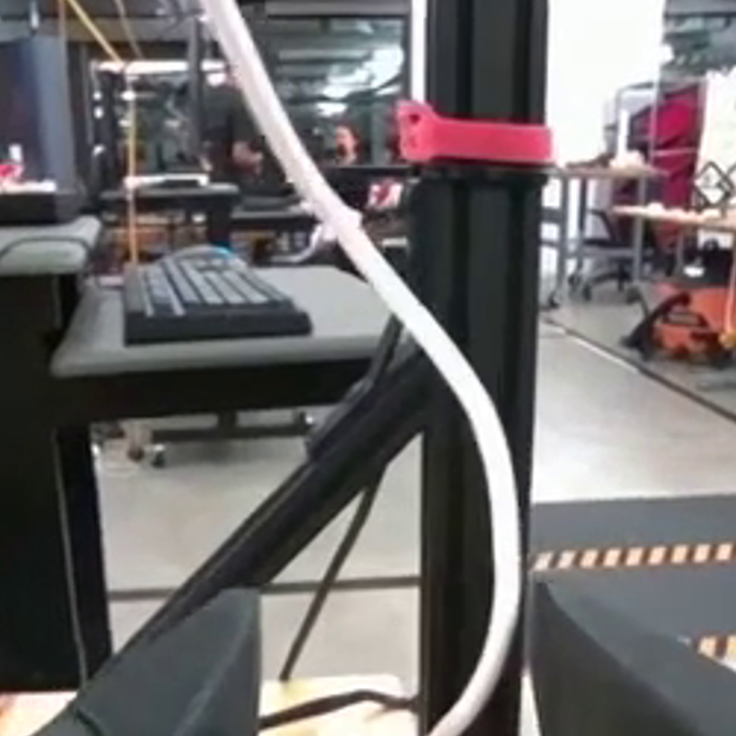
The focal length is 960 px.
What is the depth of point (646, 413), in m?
3.99
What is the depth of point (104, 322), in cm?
83.4
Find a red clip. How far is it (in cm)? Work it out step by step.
Pixel: (475, 136)
Opposite edges: (398, 132), (551, 136)
Apparent size = sqrt((551 - 398)^2 + (136 - 132)^2) = 153 px
Real size: about 5.3 cm
Depth = focal length * real size / apparent size = 960 * 5.3 / 153 = 33.3 cm
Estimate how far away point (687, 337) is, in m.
4.51
